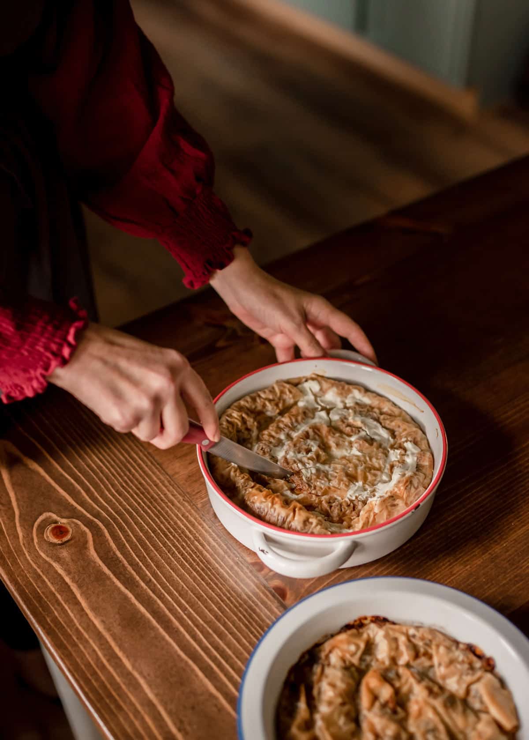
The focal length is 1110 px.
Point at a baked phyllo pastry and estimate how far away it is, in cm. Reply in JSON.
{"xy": [325, 455], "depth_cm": 101.3}
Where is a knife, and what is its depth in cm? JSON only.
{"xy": [234, 453], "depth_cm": 97.6}
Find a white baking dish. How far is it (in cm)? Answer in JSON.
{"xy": [329, 545], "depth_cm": 90.4}
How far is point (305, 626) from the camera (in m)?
0.858
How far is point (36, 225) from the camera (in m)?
1.204
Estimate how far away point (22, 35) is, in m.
1.050
